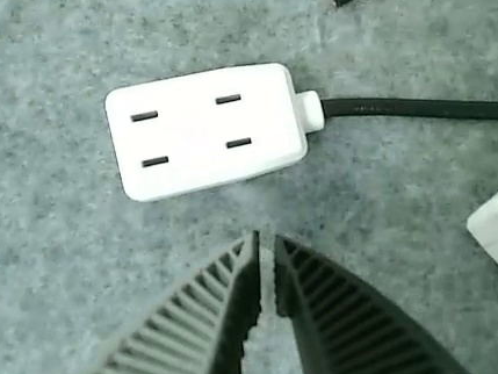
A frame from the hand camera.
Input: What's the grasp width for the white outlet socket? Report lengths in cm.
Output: 2.9
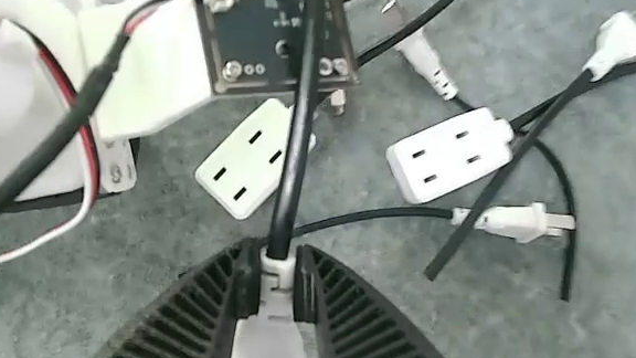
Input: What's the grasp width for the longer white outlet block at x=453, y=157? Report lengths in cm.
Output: 3.0
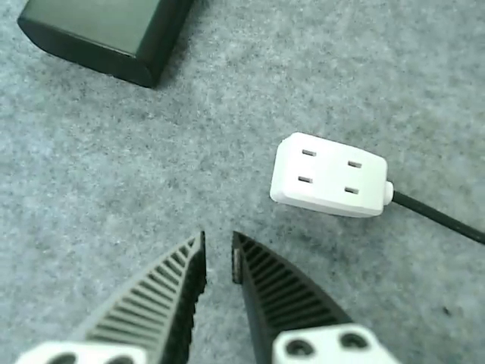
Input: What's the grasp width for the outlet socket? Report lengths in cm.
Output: 3.1
